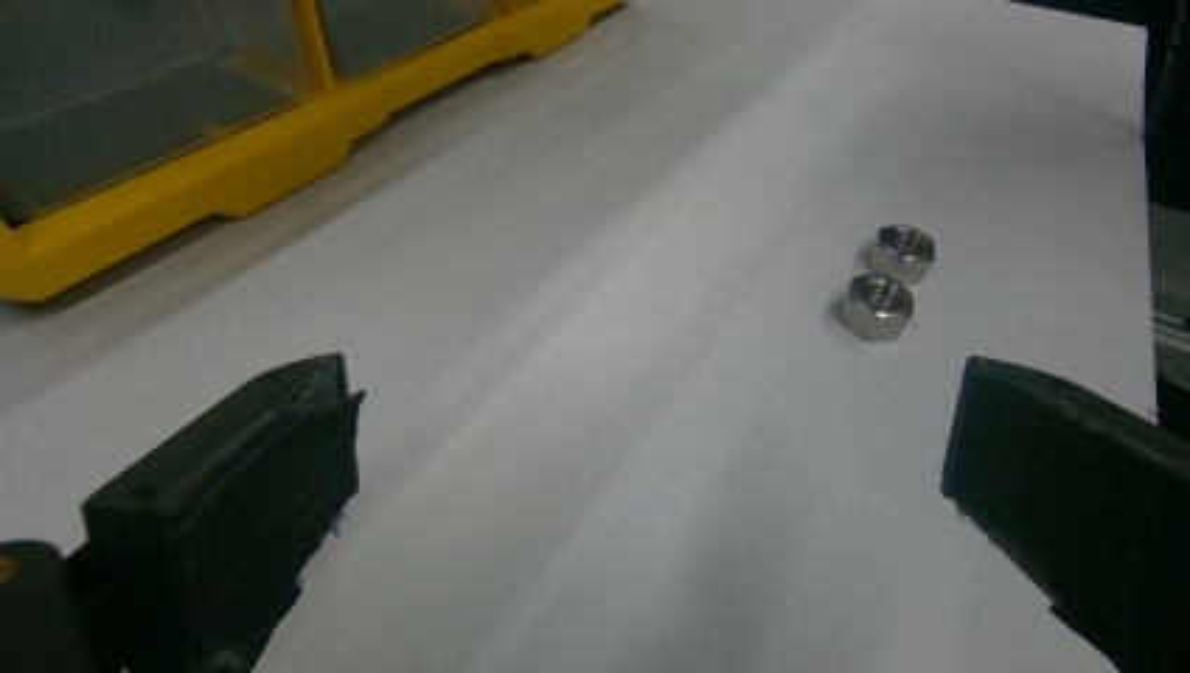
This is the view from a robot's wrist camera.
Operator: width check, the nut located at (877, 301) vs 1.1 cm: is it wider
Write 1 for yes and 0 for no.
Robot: 1
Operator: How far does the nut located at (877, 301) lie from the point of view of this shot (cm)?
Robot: 20.7 cm
